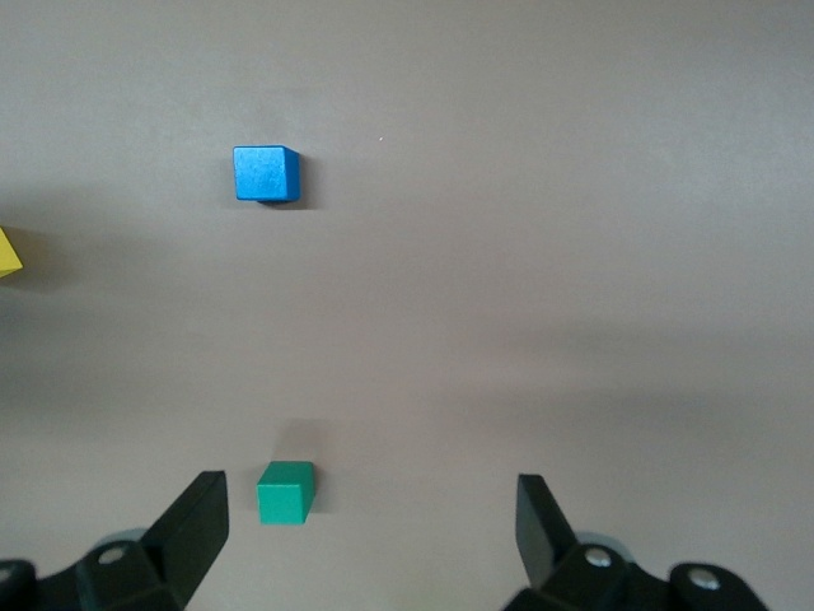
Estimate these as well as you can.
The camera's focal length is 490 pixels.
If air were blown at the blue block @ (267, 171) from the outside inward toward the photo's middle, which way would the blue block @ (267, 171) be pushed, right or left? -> right
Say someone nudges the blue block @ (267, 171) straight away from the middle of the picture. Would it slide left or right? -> left
